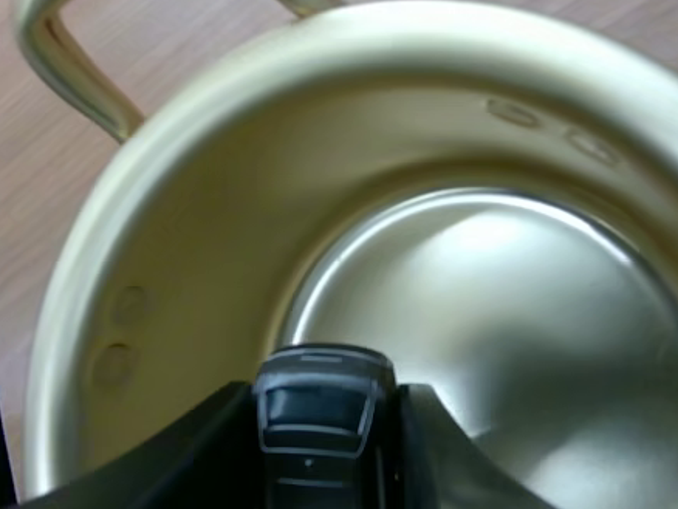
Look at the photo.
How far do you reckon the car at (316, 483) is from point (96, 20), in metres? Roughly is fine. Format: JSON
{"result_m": 0.22}
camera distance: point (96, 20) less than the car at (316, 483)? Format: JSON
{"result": false}
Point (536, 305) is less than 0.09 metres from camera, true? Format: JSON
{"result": false}
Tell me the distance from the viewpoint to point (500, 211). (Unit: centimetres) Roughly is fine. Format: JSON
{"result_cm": 15}
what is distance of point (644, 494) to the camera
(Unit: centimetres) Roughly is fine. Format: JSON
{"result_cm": 13}
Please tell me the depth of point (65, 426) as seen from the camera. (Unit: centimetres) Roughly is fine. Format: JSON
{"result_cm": 14}
